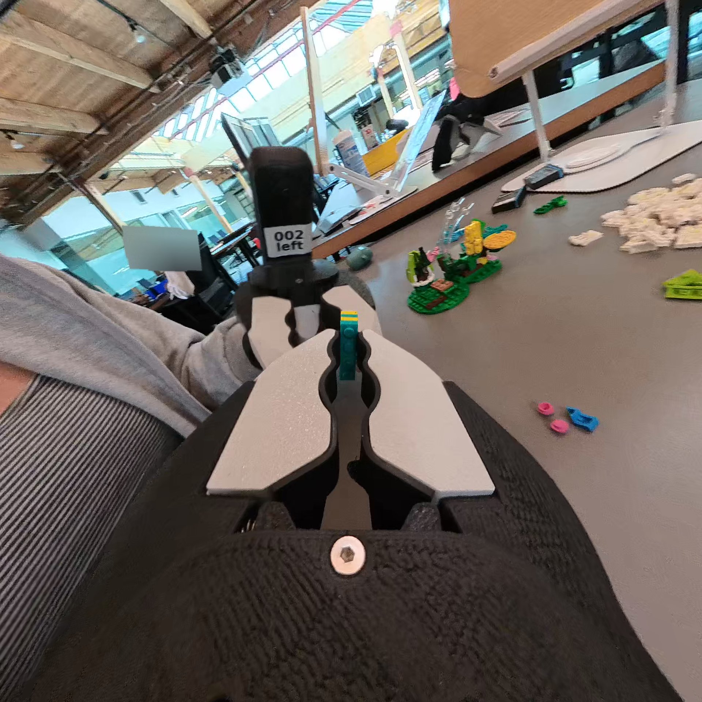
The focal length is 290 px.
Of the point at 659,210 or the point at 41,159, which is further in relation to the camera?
the point at 41,159

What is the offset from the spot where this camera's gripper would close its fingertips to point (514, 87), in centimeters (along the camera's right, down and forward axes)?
(66.2, -105.5, 104.6)

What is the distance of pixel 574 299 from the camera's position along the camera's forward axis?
0.24m

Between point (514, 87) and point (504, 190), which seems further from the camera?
point (514, 87)

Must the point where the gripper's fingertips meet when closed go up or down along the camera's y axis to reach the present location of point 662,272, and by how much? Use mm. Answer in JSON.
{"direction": "up", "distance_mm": 50}

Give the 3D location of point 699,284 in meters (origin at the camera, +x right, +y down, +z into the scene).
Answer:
(0.229, -0.044, 0.193)

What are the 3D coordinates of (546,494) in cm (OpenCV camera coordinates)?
(4.2, 3.1, 6.3)

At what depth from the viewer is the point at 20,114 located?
360.8 cm

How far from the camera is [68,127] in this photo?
162.06 inches

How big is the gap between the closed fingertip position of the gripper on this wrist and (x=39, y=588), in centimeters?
24.1

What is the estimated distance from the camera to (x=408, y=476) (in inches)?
2.62

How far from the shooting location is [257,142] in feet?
3.55

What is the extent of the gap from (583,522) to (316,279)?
210 millimetres

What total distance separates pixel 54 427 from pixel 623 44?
9.563ft

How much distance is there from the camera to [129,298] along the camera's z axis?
3.85 metres

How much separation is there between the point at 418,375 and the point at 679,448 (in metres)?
0.14

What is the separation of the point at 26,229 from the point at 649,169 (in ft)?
24.97

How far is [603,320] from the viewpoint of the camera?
211 mm

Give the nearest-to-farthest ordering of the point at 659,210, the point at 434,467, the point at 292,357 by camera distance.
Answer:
the point at 434,467 → the point at 292,357 → the point at 659,210

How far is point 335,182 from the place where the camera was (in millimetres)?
3864

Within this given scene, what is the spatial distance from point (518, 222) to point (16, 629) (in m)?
0.58

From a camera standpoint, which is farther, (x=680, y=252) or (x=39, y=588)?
(x=680, y=252)

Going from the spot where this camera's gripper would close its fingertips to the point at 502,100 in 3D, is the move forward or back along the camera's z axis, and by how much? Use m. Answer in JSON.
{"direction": "forward", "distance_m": 1.035}

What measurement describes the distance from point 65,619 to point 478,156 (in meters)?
0.85

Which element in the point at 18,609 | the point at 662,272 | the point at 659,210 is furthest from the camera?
the point at 659,210

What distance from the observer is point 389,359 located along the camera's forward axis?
0.10 metres

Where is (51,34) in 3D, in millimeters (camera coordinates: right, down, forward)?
(-3154, -3324, 3097)
